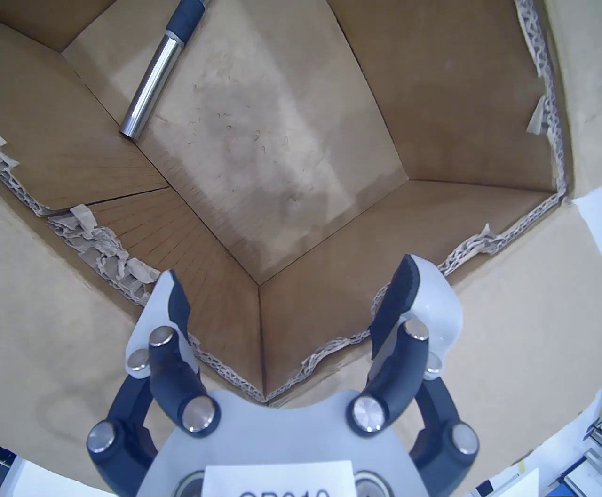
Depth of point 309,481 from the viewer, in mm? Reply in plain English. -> Relative to the camera, point 309,481 sits at a depth of 60mm.
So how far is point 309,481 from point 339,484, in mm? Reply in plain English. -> Going straight from point 309,481 to point 339,484 covers 8mm.
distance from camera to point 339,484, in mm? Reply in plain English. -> In this image, the depth of point 339,484 is roughly 58mm.
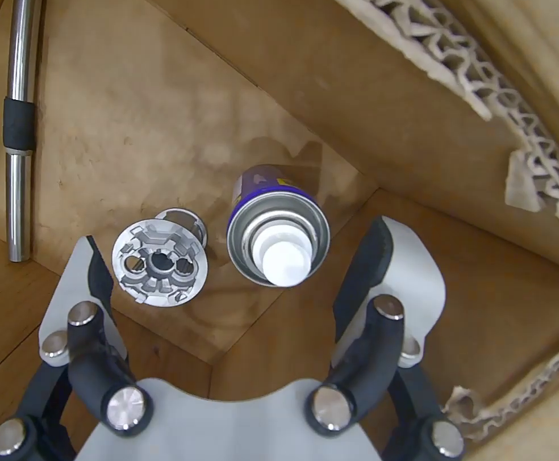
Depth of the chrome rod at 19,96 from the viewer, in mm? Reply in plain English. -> Relative to the camera, the chrome rod at 19,96 sits at a depth of 149mm.
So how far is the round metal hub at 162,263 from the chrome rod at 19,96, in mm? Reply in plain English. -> Going straight from the round metal hub at 162,263 to the chrome rod at 19,96 covers 150mm.
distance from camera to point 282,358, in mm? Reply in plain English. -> In this image, the depth of point 282,358 is roughly 192mm.
